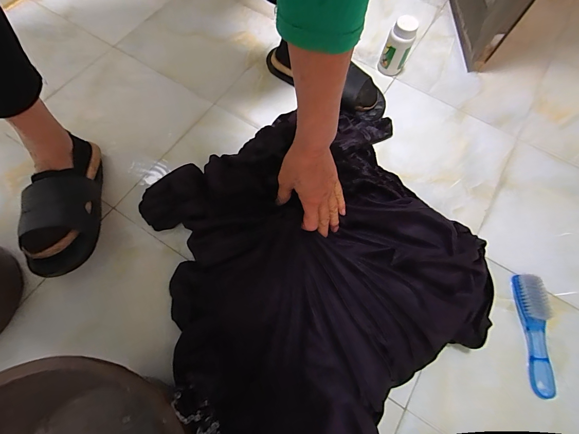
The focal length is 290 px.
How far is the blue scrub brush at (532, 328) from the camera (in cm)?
47.7
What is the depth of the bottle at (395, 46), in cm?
64.2
